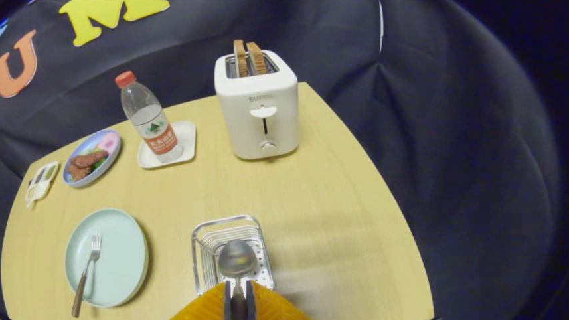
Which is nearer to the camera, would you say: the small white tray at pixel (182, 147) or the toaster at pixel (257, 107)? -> Looks like the toaster.
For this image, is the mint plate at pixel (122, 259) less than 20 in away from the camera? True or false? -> true
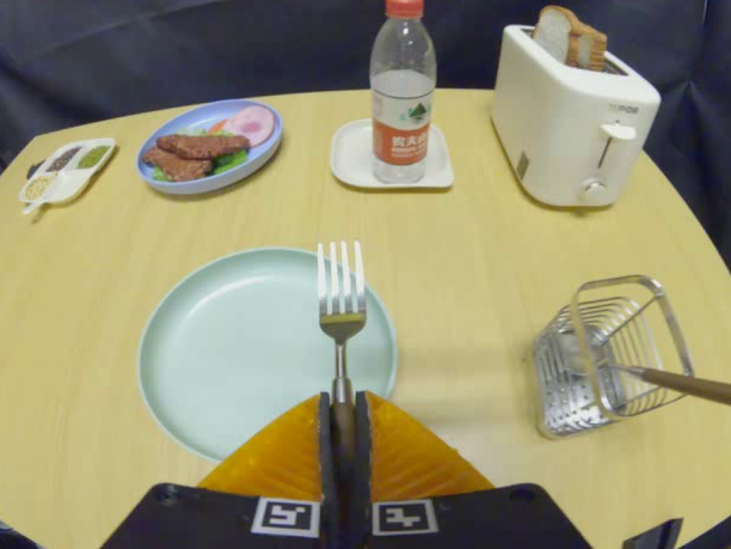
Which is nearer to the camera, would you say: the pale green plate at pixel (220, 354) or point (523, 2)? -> Looks like the pale green plate at pixel (220, 354).
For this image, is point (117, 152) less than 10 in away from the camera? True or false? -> false
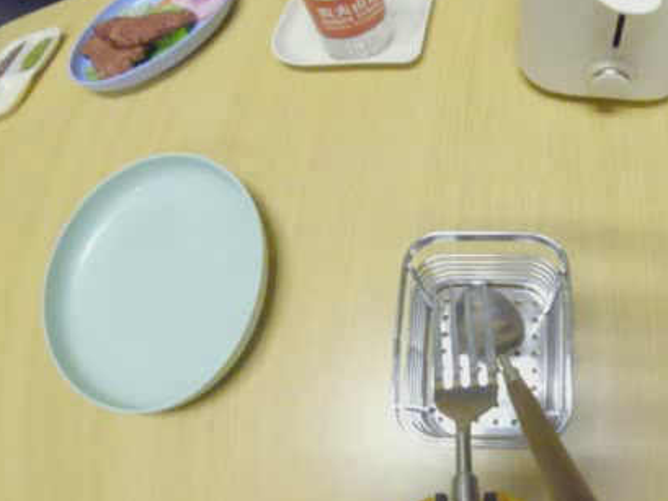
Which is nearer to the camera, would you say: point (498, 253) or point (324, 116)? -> Looks like point (498, 253).
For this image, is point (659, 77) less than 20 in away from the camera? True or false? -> true
